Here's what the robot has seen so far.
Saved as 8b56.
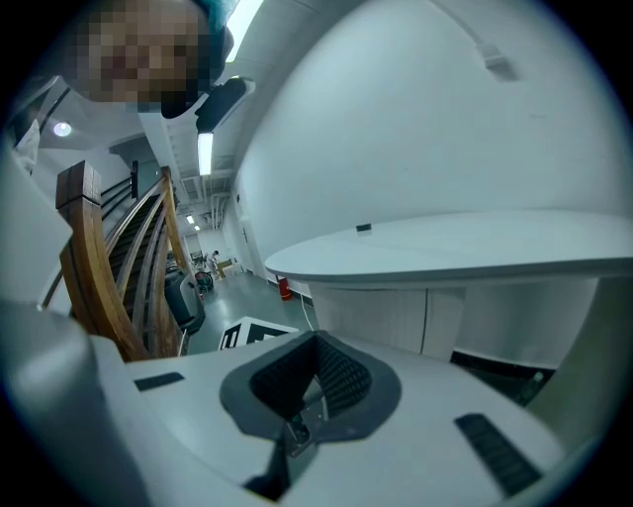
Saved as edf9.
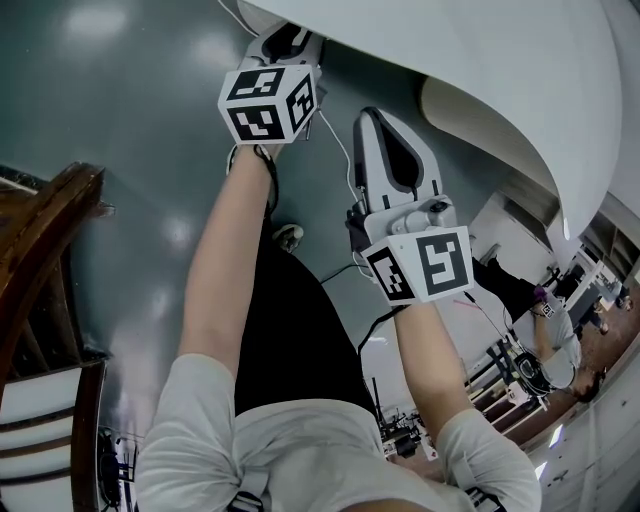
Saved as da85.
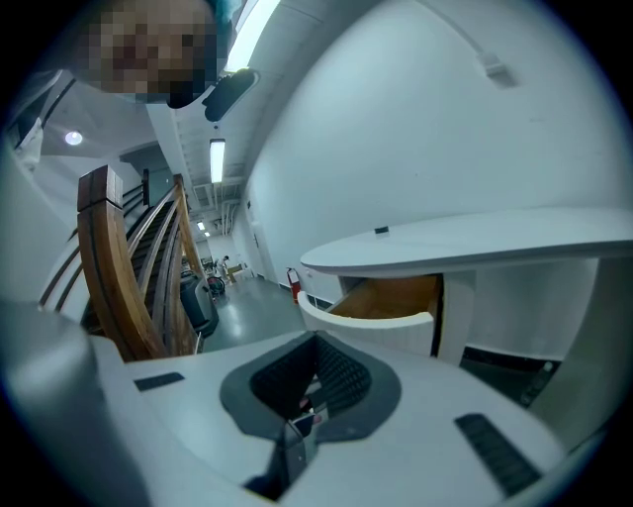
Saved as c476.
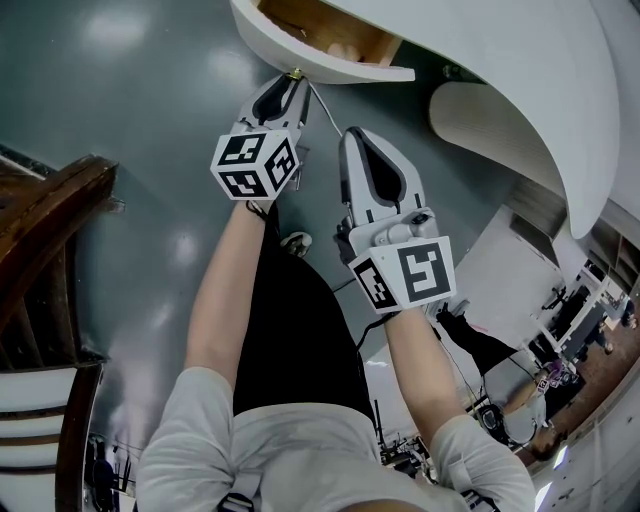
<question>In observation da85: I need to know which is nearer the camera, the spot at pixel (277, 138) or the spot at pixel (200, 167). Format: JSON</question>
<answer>{"answer": "spot at pixel (277, 138)"}</answer>
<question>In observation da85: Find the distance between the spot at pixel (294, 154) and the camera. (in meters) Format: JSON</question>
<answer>{"answer_m": 1.28}</answer>
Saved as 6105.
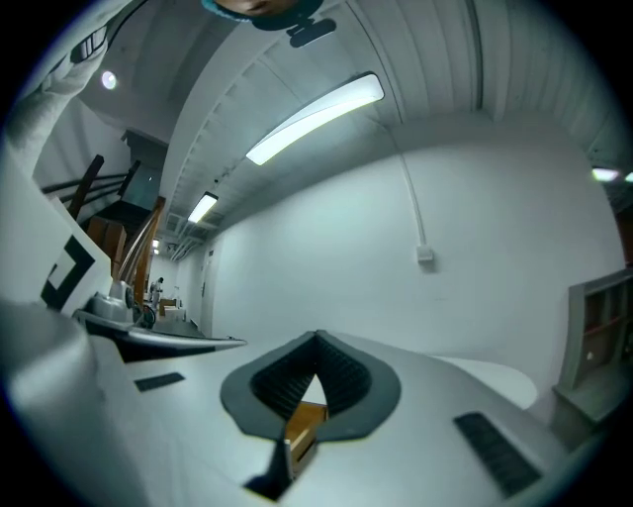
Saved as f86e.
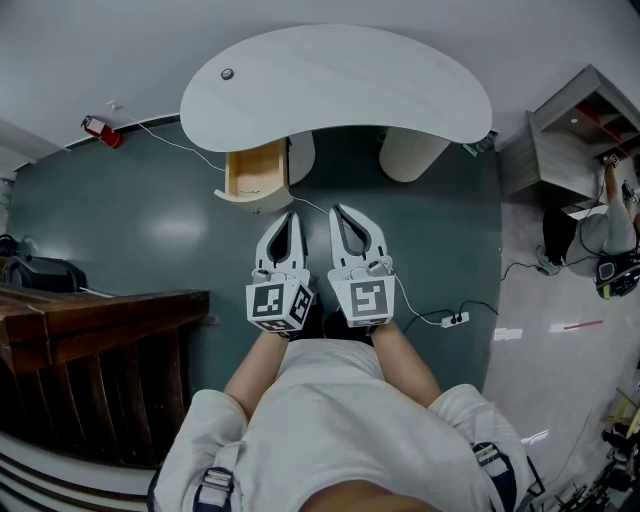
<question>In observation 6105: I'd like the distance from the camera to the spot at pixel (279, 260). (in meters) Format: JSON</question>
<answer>{"answer_m": 1.53}</answer>
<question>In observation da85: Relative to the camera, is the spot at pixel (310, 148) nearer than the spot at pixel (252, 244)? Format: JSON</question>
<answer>{"answer": true}</answer>
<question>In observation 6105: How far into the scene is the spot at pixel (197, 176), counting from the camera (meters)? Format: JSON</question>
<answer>{"answer_m": 1.70}</answer>
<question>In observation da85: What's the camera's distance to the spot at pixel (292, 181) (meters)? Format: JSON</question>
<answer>{"answer_m": 1.44}</answer>
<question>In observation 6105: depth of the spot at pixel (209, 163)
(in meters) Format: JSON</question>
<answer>{"answer_m": 1.53}</answer>
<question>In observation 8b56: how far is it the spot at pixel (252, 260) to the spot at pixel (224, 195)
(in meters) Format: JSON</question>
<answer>{"answer_m": 1.89}</answer>
